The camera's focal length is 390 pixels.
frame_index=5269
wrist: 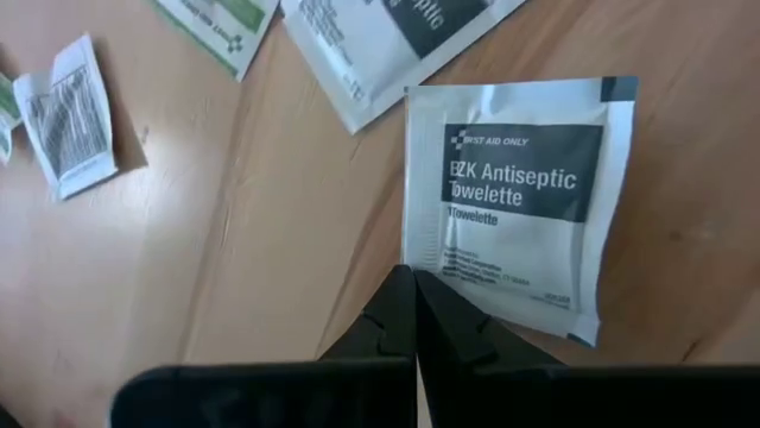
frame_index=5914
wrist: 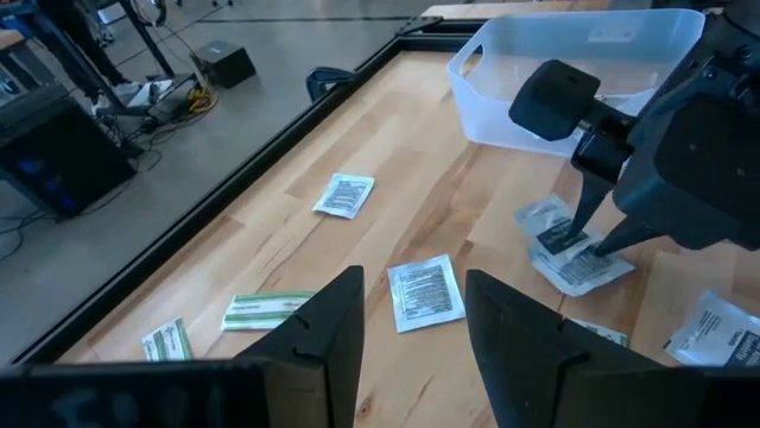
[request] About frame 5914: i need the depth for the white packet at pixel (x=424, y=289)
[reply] roughly 29.8 centimeters
